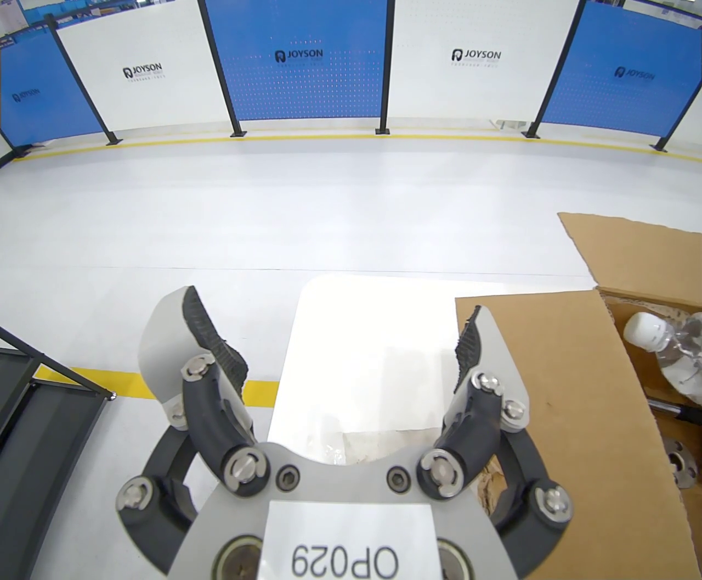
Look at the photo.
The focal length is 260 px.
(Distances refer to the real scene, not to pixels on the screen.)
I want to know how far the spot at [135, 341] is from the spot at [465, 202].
2.07 meters
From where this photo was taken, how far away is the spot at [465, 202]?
1.76 meters
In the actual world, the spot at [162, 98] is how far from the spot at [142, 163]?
0.71 meters
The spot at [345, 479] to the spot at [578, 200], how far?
2.53 meters
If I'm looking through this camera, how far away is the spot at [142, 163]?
2.22 meters
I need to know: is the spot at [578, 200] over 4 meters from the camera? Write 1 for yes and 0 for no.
0
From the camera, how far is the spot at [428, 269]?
1.37 meters
